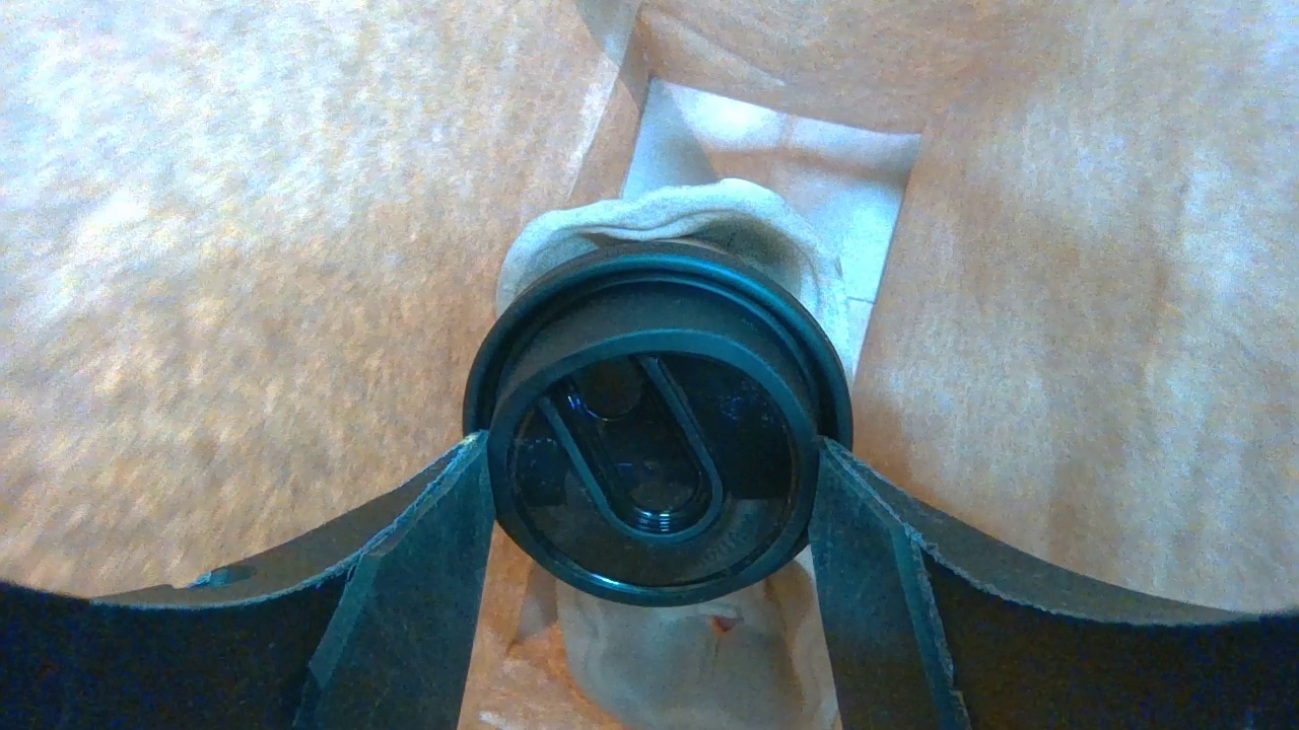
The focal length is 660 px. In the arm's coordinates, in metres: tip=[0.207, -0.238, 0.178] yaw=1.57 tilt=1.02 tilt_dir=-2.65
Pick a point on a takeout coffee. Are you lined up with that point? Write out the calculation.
Takeout coffee: at (659, 426)
Spot straight below the gripper: (655, 454)
Error right in the image ≈ 0.005 m
Error up in the image ≈ 0.007 m
Image right, in the arm's axes = (cos(yaw), sin(yaw)) = (cos(1.57), sin(1.57)) = (0.001, 1.000)
Image up, in the arm's axes = (-sin(yaw), cos(yaw)) = (-1.000, 0.001)
Move = error right · image right + error up · image up = 0.005 · (0.001, 1.000) + 0.007 · (-1.000, 0.001) = (-0.007, 0.005) m
Goal = tip + move = (0.207, -0.238) + (-0.007, 0.005) = (0.200, -0.233) m
Length of the move = √((-0.007)² + 0.005²) = 0.009 m
Lined up (within 0.02 m)? 0.009 < 0.02, so yes
